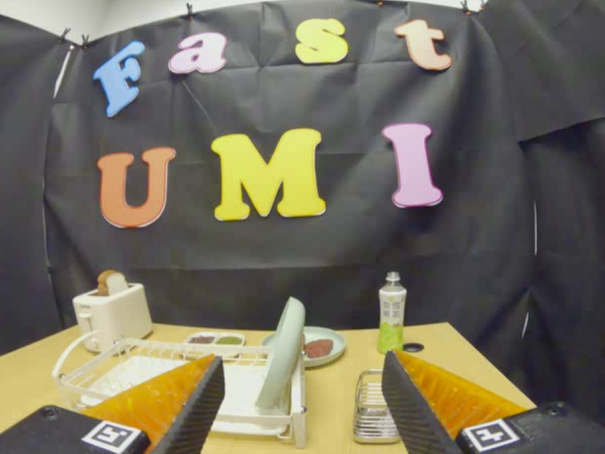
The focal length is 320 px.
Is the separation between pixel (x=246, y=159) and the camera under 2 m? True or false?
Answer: True.
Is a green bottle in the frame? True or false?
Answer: True.
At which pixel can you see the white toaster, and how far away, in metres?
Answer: (x=115, y=314), 0.631 m
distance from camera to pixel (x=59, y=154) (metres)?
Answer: 0.947 m from the camera.
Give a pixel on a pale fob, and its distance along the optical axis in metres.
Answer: There isn't a pale fob in this view.
